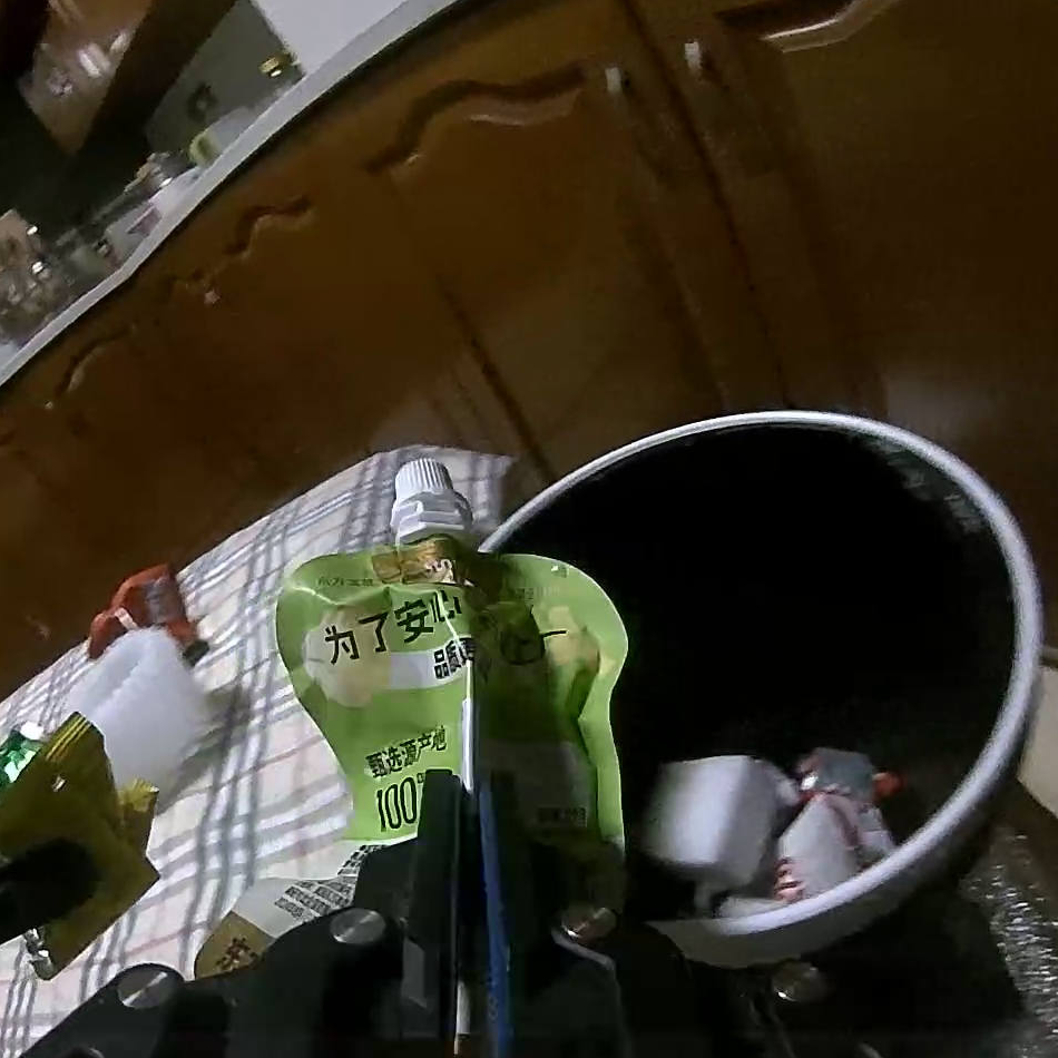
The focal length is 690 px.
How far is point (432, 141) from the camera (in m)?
0.580
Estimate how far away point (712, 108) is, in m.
0.395
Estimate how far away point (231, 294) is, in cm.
109.2
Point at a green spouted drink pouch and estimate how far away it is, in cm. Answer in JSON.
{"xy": [385, 634], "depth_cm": 13.9}
